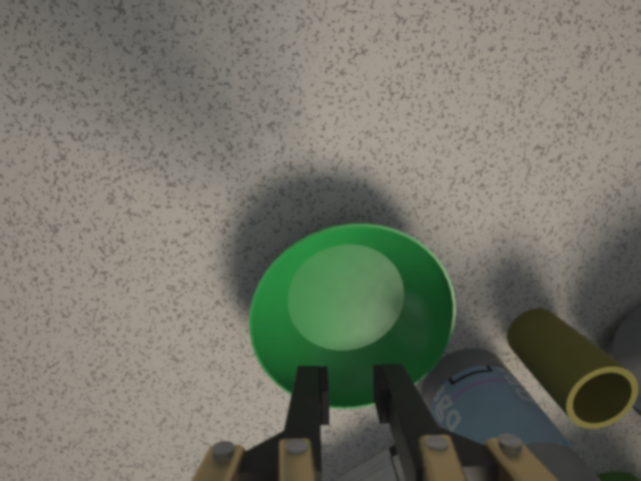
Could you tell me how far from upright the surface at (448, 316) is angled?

18°

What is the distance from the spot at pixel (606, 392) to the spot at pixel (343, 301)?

4.7 in

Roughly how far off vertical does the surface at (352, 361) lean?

46°

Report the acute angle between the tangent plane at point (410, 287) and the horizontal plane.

42°

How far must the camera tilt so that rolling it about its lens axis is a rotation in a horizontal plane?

20°

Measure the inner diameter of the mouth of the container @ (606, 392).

1.0 in

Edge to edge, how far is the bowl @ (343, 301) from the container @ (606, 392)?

1.7 in

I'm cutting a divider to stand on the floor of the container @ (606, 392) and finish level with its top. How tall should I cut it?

1.8 in

